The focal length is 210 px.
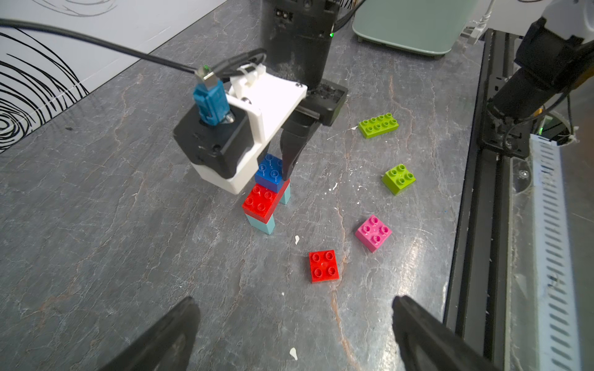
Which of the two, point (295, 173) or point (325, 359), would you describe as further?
point (295, 173)

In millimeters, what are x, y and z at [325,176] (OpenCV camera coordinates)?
(48, -15, 330)

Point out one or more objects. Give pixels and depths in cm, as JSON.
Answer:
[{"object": "small lime green brick", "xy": [398, 178], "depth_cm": 30.0}, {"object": "pink brick", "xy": [372, 232], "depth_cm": 26.6}, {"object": "long lime green brick", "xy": [379, 125], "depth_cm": 36.7}, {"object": "square red brick", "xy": [323, 266], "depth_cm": 24.7}]

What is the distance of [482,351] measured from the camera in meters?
0.221

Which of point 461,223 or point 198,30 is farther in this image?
point 198,30

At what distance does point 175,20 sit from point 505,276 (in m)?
0.841

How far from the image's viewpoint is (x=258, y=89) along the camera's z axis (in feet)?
0.461

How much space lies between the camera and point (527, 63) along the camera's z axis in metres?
0.307

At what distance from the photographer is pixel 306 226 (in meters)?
0.290

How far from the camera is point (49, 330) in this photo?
234mm

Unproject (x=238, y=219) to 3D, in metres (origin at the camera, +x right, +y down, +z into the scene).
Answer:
(-0.081, 0.044, 0.296)

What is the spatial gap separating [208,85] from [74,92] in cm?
57.2

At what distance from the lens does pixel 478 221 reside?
29.2cm

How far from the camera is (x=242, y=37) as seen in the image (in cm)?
53.1

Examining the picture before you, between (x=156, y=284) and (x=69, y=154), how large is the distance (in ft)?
0.941

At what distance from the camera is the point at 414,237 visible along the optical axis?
282 mm

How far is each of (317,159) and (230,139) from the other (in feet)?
0.819

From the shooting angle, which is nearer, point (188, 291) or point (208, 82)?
point (208, 82)
